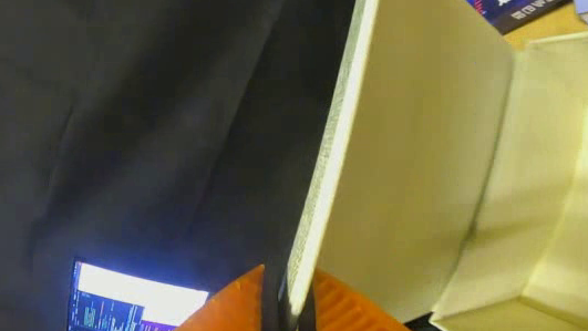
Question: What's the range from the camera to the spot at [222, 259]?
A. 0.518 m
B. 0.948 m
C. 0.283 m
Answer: B

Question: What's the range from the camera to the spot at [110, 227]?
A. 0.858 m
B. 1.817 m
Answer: A

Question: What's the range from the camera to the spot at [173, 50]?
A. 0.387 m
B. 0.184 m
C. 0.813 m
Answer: C

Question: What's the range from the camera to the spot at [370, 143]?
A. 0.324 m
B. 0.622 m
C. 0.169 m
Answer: C

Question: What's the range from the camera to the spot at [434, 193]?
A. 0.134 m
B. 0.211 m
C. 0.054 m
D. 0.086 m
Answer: B

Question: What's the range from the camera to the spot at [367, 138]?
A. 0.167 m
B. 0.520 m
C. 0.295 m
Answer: A

